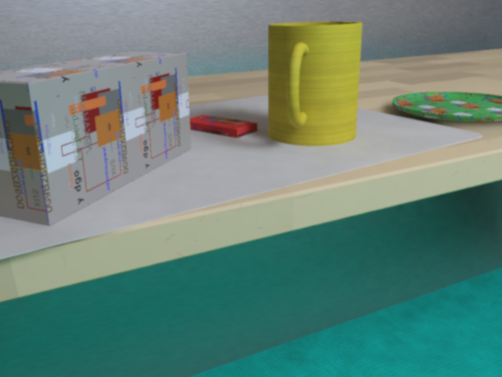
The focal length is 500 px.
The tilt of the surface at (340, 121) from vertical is 0°.
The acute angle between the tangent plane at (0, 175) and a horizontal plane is 90°.
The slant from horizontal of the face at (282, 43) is 90°.
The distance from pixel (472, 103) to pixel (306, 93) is 28cm.
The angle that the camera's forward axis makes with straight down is 70°.
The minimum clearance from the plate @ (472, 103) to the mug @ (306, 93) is 9cm.
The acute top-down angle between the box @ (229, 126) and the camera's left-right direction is 37°.
